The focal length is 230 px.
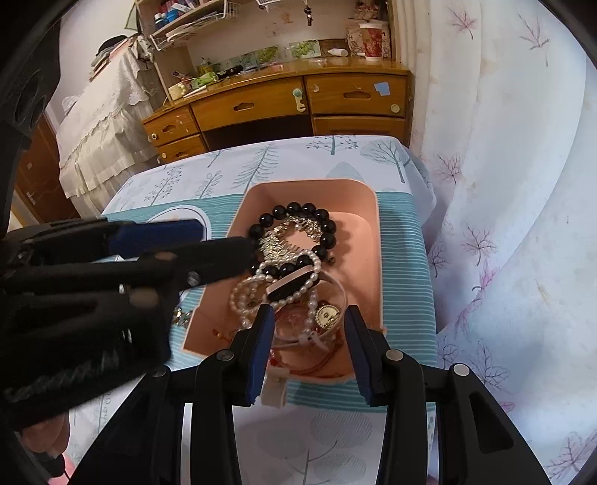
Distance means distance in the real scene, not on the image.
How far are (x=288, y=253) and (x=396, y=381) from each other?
0.156 metres

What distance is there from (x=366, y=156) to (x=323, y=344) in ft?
0.899

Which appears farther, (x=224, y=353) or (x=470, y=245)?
(x=470, y=245)

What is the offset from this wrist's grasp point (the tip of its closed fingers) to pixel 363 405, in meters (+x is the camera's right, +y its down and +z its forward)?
(0.039, 0.071, 0.008)

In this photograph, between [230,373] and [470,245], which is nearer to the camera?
[230,373]

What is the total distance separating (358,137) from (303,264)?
28.0 centimetres

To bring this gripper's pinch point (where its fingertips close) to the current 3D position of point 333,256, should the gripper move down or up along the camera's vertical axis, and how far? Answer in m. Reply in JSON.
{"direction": "up", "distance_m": 0.037}

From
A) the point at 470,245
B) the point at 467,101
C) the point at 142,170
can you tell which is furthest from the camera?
the point at 142,170

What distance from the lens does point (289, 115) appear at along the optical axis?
2.370ft

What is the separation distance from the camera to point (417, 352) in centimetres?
15.2

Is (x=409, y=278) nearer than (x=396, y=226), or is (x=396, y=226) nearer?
(x=409, y=278)

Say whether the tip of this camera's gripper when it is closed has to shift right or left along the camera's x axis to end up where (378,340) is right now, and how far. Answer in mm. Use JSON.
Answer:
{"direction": "right", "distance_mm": 29}

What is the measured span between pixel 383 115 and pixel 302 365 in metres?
0.808

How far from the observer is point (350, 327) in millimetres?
107

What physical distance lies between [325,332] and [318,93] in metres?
0.778

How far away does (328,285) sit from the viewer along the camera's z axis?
0.600 ft

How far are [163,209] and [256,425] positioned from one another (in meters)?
0.345

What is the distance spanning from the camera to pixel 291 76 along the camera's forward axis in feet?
1.942

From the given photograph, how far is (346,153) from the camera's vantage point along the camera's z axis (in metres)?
0.320

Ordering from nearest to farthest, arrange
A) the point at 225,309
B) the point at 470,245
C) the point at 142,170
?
the point at 225,309 < the point at 470,245 < the point at 142,170

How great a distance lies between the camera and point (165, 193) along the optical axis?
351 mm

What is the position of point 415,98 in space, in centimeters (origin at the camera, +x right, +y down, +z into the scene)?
(31.4, -46.2, 49.2)

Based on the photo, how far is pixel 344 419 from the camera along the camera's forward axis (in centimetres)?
13.3

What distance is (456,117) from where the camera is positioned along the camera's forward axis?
0.317m

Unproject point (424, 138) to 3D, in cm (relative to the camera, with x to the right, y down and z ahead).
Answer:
(27.9, -28.2, 44.0)

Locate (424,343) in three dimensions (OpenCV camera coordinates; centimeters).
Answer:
(9.2, 6.8, 15.4)

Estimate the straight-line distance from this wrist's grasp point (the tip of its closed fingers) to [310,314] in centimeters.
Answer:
4.1
